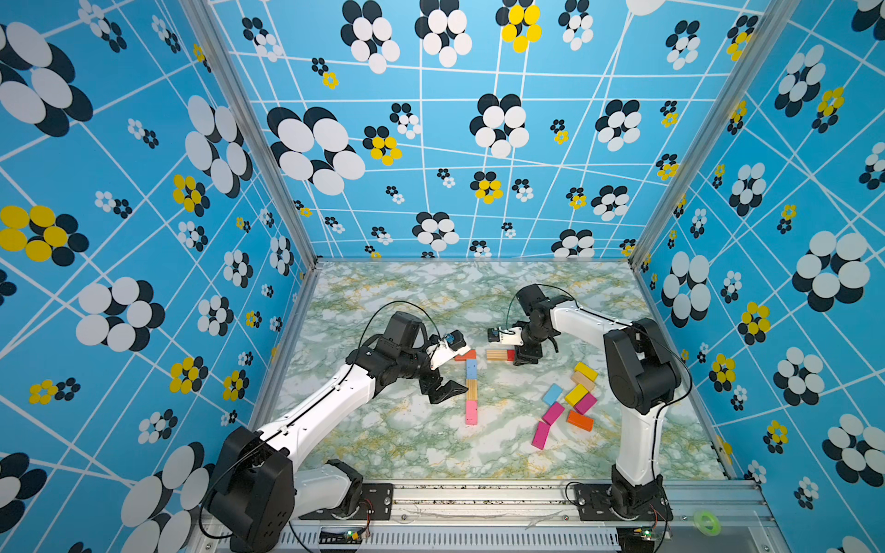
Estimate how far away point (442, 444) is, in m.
0.834
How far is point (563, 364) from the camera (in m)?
0.970
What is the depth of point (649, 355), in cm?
58.7
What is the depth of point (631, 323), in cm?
57.9
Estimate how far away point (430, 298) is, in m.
1.119
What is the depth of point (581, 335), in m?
0.661
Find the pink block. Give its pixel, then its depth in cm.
(471, 407), 88.5 cm
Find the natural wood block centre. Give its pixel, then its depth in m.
(492, 355), 0.976 m
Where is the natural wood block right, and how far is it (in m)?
(578, 378), 0.933 m
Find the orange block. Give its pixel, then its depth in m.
(573, 417), 0.879 m
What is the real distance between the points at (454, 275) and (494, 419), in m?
0.502
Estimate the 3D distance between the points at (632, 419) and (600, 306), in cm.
57.6
